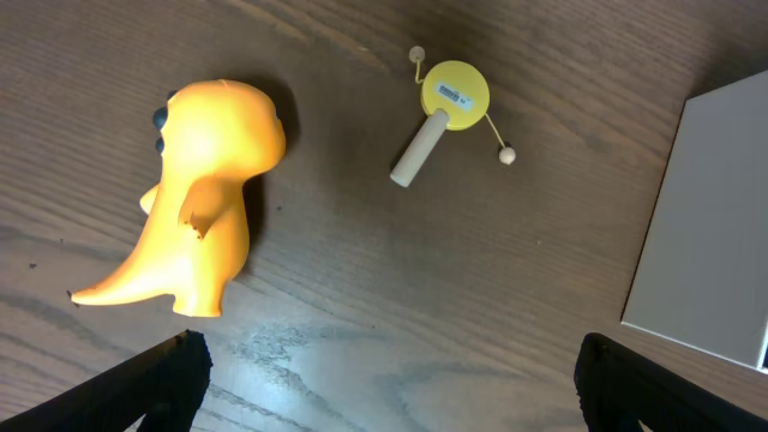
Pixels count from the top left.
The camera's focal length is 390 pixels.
**If a hook dragged the yellow dinosaur horizontally until it reached the nearer side edge of the picture, would it move right or left?**
Left

**Suppose a grasp at the current spot misses the yellow dinosaur. Seen from the camera, which side of the yellow dinosaur did the empty grasp land on, right or left?**
Right

